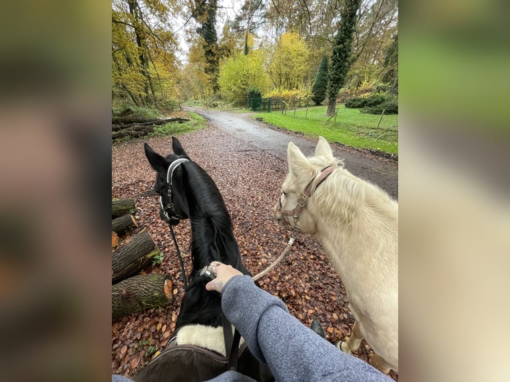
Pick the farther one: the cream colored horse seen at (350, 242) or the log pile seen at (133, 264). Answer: The log pile
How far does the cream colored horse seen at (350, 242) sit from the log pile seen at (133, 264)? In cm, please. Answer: Around 171.1 centimetres
